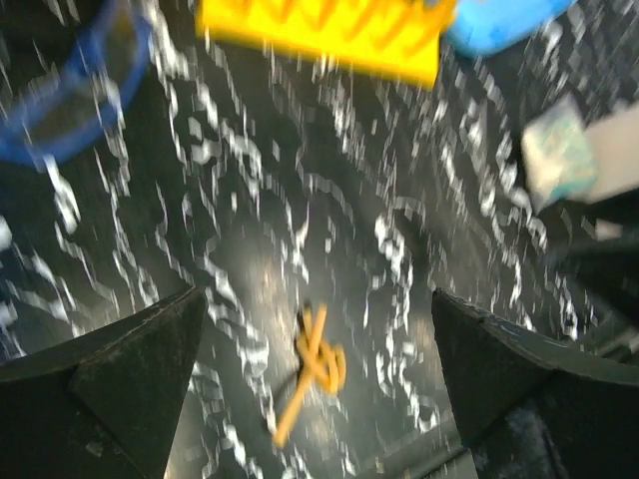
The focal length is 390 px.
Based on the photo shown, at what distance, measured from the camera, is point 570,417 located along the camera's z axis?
66mm

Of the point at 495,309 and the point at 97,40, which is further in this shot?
the point at 495,309

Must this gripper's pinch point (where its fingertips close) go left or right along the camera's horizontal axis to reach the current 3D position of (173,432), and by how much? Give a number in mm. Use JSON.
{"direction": "left", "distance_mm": 44}

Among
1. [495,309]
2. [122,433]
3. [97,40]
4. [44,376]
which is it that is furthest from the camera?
[495,309]

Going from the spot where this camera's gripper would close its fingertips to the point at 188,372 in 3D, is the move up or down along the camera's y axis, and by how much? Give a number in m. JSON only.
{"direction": "down", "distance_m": 0.024}

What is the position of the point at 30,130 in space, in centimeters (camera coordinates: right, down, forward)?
(-21.1, -8.2, 28.0)

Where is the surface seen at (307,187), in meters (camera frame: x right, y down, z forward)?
(-0.012, -0.050, 0.350)

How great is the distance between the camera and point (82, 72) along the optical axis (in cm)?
29.5

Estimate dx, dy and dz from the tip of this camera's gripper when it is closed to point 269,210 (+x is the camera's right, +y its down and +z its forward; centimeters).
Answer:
(-4.3, -4.8, 18.7)

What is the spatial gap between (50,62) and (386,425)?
1.338 feet

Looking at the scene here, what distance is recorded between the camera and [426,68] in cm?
38.8

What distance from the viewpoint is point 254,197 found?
1.093 feet

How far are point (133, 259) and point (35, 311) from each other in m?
0.073

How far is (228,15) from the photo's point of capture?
32.4 cm

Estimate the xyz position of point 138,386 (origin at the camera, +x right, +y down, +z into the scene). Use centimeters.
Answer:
(-4.5, 3.5, 9.5)

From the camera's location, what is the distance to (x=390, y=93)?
1.272 ft

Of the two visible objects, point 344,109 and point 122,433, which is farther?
point 344,109

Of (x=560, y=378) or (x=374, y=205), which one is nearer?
(x=560, y=378)

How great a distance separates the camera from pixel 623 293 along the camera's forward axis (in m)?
0.237

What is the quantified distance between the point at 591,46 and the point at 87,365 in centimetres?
63.8

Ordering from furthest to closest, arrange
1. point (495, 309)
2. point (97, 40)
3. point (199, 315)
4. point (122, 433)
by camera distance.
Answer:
1. point (495, 309)
2. point (97, 40)
3. point (199, 315)
4. point (122, 433)

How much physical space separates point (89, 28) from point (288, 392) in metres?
0.330

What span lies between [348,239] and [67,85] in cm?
25.5

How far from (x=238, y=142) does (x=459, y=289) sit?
0.258 m

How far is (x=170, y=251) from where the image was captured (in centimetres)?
30.7

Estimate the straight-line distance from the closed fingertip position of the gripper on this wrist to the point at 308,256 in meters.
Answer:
0.195

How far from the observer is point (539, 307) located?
0.428 metres
